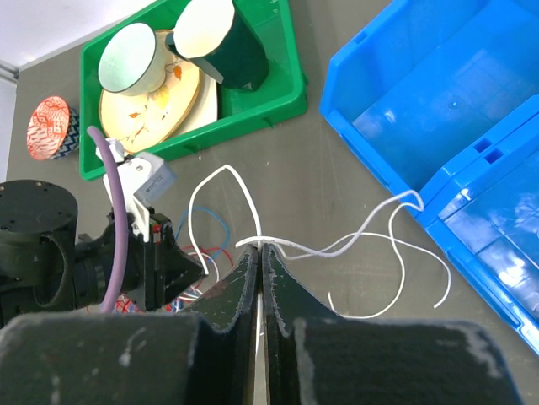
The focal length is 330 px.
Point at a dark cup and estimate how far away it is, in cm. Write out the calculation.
Pixel: (237, 62)
Edge pixels: (206, 72), (242, 16)
Apparent size = sqrt((242 - 206)**2 + (72 - 16)**2) = 67 px
True size ~ 7.7 cm
Distance = focal length * true size / apparent size = 330 * 7.7 / 67 = 37.9 cm
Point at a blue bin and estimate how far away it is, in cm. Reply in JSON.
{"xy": [429, 97], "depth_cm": 36.3}
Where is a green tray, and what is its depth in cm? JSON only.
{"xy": [280, 100], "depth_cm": 37.5}
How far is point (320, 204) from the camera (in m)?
0.400
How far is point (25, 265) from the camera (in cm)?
22.0
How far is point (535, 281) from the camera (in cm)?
29.9
